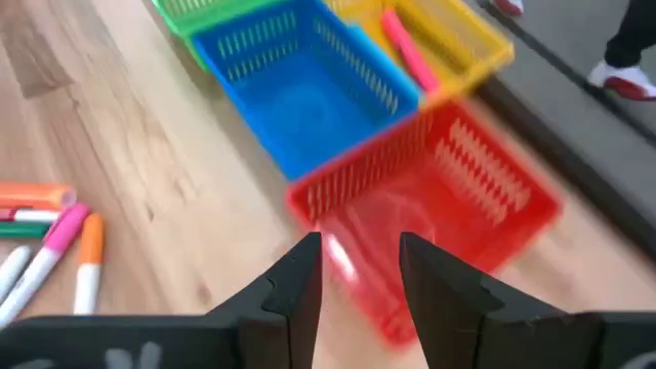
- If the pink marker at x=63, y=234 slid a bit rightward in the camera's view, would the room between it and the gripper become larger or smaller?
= smaller
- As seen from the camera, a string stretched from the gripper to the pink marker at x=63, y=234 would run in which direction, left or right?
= left
